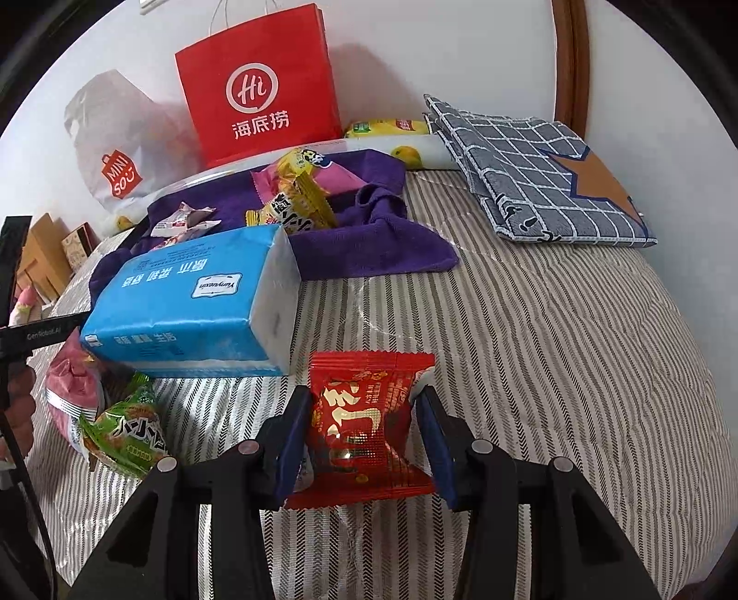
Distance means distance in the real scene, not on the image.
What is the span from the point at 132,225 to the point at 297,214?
415 millimetres

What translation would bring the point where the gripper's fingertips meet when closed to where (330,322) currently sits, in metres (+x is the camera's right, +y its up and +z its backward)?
(-0.024, 0.035, -0.056)

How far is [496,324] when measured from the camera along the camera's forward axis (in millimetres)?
172

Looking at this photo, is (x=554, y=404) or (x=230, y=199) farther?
(x=230, y=199)

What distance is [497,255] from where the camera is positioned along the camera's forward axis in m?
0.218

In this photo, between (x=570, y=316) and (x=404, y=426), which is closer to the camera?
(x=404, y=426)

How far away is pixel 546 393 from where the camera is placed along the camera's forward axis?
136mm

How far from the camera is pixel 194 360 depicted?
0.142m

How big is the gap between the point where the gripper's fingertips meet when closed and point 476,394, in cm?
6.1

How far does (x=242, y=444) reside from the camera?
0.075 m

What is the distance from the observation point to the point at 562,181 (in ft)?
0.846

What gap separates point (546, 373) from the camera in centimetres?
14.4

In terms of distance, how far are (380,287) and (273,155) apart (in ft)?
0.916

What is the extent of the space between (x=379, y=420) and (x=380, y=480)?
2.2 centimetres

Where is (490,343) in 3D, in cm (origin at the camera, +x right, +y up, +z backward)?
(7.7, -1.4, -16.2)

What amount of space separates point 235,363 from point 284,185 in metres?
0.188

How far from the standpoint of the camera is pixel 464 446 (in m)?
0.075

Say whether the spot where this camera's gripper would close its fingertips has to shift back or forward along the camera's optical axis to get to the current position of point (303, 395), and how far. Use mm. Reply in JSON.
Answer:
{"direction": "back", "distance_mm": 25}

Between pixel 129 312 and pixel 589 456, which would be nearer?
pixel 589 456

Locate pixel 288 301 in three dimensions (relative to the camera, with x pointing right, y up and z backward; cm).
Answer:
(-4.8, 1.2, -17.5)

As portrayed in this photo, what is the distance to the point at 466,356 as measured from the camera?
0.522 feet

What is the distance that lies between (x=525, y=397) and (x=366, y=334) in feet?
0.336

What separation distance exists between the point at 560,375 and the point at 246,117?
0.486 m

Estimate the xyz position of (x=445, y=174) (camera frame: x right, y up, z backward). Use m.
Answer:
(0.110, 0.200, -0.340)

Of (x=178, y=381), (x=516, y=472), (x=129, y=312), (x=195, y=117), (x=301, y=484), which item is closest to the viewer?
(x=516, y=472)

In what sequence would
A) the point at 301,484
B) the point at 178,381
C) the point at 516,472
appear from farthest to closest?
the point at 178,381, the point at 301,484, the point at 516,472

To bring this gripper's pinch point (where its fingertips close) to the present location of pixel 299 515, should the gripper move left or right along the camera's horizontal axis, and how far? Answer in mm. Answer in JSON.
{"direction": "left", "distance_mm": 32}
